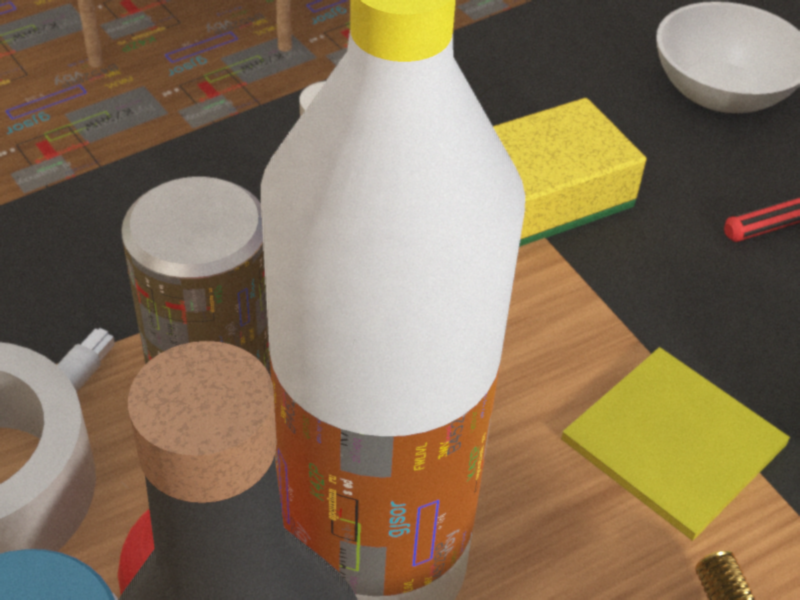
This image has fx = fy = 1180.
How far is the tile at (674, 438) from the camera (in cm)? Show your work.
Real size ~ 8.4 cm
Endpoints: (611, 389), (741, 490)
Size in pixels = sqrt((741 - 611)**2 + (490 - 389)**2) = 165 px
Distance from the camera = focal length * real size / size in pixels = 1180 * 8.4 / 165 = 60.1 cm
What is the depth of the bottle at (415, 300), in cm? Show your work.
Real size ~ 8.3 cm
Endpoints: (267, 300), (509, 300)
Size in pixels = 509 - 267 = 242 px
Distance from the camera = focal length * real size / size in pixels = 1180 * 8.3 / 242 = 40.5 cm
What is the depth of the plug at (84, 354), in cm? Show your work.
Real size ~ 1.7 cm
Endpoints: (74, 346), (98, 367)
Size in pixels = sqrt((98 - 74)**2 + (367 - 346)**2) = 32 px
Distance from the camera = focal length * real size / size in pixels = 1180 * 1.7 / 32 = 62.7 cm
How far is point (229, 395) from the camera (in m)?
0.246
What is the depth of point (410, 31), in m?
0.330
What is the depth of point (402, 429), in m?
0.419
